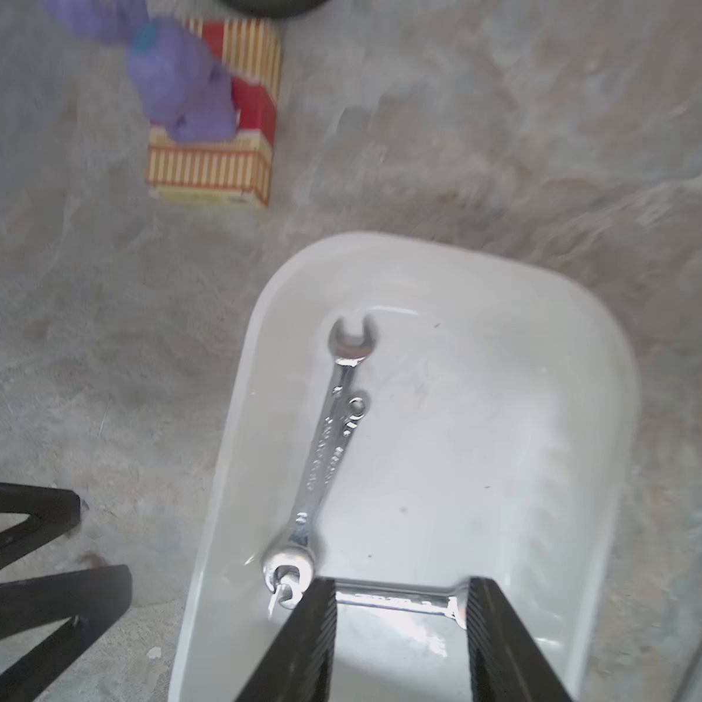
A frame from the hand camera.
Give the lateral move that would center the gripper on the white rounded plastic storage box at (478, 484). A rough figure will do. 40mm right
How far is the small wrench at (291, 554) from the end of the gripper fingers? A rough figure will do. 162mm
what depth is the white rounded plastic storage box at (478, 484) at
A rough figure will do. 226mm
